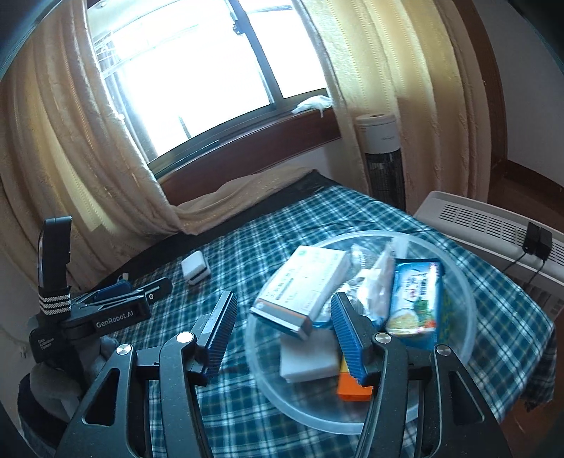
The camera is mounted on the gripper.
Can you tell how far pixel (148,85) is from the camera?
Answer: 491mm
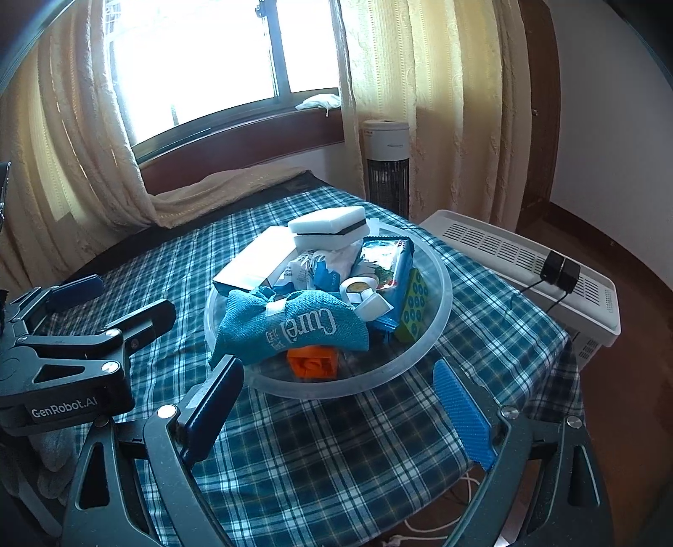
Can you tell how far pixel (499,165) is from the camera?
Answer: 907mm
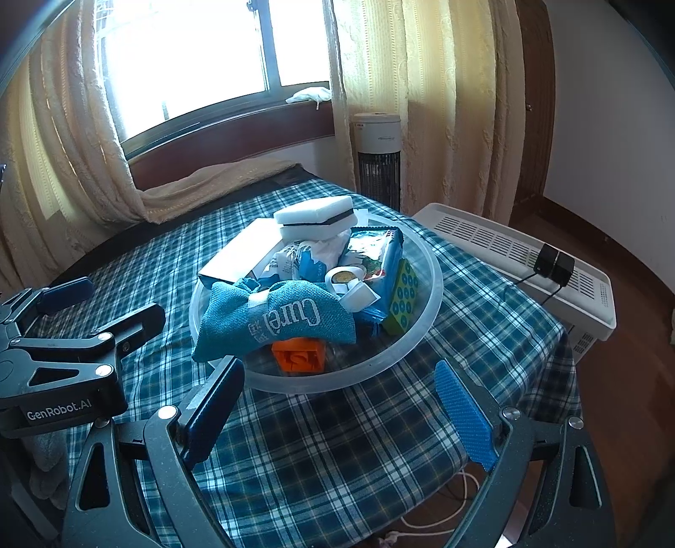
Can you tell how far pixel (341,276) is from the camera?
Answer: 162mm
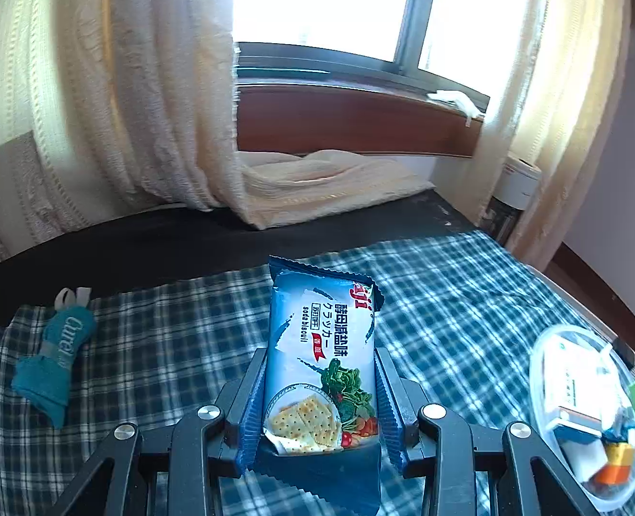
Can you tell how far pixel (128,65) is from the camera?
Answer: 162mm
